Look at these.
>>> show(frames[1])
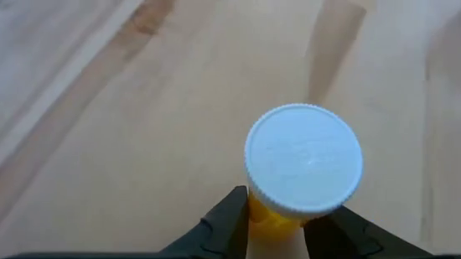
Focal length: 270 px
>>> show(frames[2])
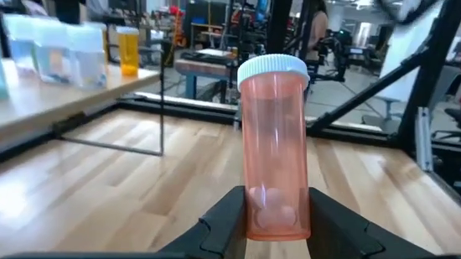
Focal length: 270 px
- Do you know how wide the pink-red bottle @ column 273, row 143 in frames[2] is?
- 2.3 cm
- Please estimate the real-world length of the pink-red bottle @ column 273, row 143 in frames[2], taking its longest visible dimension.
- 6.6 cm
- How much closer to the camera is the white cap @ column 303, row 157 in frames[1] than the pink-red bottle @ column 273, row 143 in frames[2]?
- 3.0 cm
